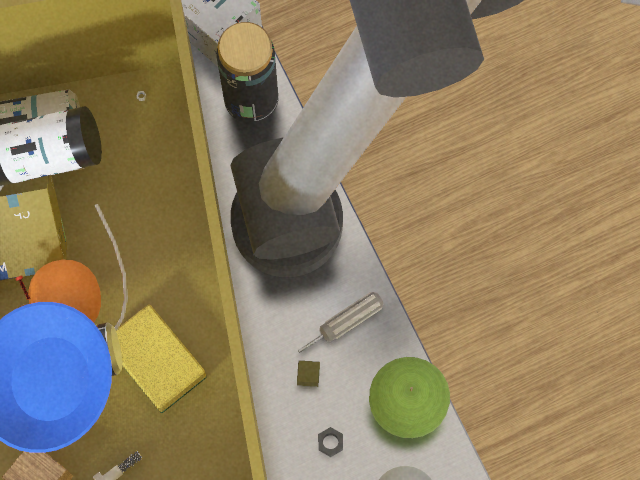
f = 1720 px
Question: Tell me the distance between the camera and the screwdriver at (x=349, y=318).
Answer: 1.82 m

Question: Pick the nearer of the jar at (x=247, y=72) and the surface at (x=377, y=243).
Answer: the jar at (x=247, y=72)

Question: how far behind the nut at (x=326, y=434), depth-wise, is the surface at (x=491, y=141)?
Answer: 0.88 m

